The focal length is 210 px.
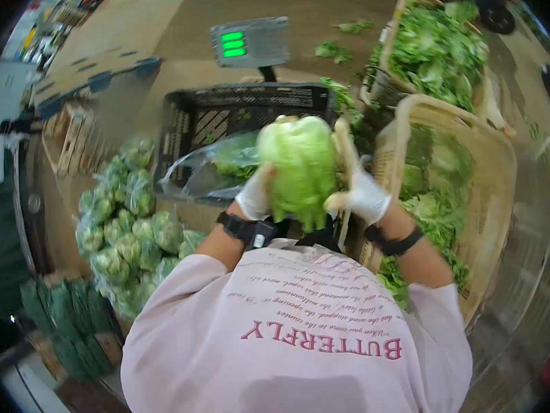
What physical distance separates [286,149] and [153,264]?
4.730 feet

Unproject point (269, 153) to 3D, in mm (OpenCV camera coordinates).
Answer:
(-7, -75, 294)

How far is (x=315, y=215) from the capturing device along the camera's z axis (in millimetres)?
333

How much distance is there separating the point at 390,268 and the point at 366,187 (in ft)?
1.104

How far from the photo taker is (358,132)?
1.121m

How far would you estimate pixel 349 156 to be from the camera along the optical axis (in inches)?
11.80

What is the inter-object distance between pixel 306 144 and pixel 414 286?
30.4cm

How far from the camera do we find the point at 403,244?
0.288m

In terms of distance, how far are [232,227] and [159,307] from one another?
0.630 ft

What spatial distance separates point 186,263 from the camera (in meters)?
0.330

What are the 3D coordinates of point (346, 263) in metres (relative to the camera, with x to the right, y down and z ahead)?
(0.107, 0.084, 0.292)

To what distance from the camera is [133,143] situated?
1349 millimetres

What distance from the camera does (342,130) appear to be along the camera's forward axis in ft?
0.968

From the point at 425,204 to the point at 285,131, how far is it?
49.1 cm

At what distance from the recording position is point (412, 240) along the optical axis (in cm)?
28.3

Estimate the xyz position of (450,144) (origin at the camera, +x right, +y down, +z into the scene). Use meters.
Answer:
(0.535, -0.194, 0.459)

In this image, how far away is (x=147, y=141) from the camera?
1.394m

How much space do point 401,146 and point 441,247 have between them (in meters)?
0.317
